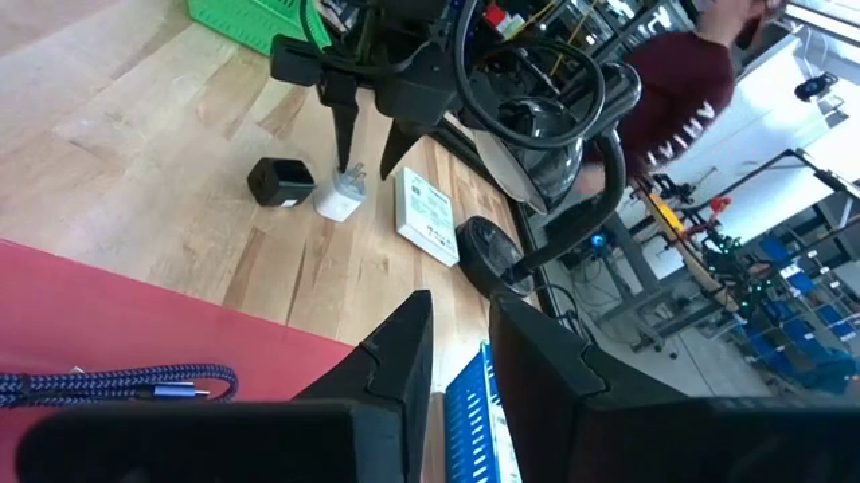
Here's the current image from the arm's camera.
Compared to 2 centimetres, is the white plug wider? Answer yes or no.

Yes.

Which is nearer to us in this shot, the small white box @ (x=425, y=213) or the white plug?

The white plug.

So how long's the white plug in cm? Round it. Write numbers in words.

Five centimetres.

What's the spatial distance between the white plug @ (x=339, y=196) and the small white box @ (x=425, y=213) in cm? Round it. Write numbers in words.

Fourteen centimetres.

